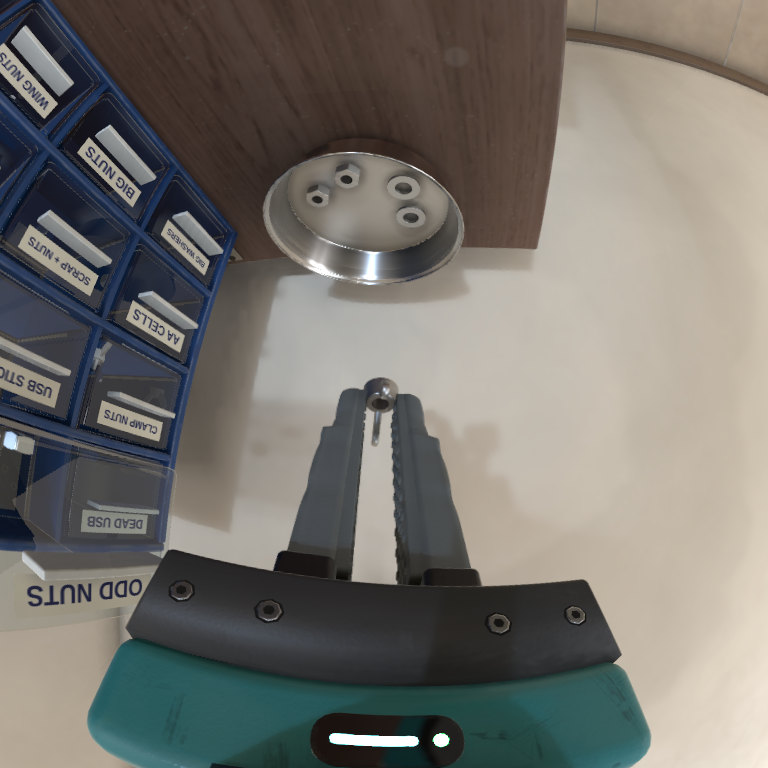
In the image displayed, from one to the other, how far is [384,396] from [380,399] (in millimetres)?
26

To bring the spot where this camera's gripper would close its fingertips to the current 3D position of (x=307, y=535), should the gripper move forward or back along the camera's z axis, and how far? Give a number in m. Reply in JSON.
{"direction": "back", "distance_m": 0.089}

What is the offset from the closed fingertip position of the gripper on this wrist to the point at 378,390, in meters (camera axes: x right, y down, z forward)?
(0.000, -0.008, -0.009)

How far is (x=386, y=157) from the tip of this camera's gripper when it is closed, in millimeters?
145

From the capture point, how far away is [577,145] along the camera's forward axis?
1.335 ft

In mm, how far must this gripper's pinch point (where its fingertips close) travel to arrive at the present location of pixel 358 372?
201

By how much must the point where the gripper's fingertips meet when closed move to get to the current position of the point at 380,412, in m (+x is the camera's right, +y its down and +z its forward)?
(0.000, 0.002, -0.002)

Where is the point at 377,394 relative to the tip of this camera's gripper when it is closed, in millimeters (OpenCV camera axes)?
(-1, -6, -9)

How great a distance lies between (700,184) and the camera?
348mm

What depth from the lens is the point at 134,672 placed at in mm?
32

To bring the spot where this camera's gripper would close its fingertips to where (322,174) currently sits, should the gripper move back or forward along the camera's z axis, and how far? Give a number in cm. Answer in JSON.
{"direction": "forward", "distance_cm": 7.4}

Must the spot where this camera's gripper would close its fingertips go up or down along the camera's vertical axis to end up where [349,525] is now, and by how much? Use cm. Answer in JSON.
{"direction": "down", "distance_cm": 2.3}

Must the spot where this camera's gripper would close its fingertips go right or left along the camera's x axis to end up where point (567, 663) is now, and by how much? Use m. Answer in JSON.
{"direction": "right", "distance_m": 0.031}

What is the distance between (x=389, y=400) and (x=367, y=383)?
0.013 m

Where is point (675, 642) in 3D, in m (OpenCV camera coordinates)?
(0.273, 0.242, 0.214)

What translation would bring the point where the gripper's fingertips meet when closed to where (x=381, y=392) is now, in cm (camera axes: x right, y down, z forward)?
(0.1, -0.8, -2.3)

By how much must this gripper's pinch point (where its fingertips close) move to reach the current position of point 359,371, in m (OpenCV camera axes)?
(-0.022, -0.023, 0.199)

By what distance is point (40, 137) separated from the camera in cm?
11.4

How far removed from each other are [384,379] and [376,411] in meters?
0.021

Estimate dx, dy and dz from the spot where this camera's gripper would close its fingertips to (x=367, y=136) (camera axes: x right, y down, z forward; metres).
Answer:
(-0.009, -0.180, 0.050)
